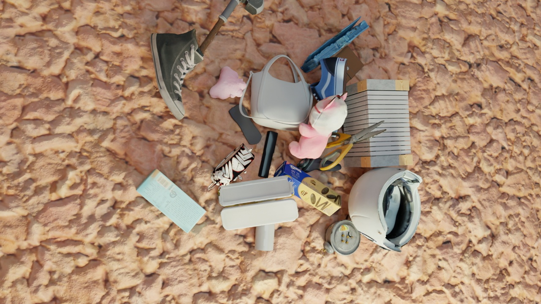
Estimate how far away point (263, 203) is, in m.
1.027
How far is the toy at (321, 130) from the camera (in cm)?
107.0
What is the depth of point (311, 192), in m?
1.088
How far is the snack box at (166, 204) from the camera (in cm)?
100.0
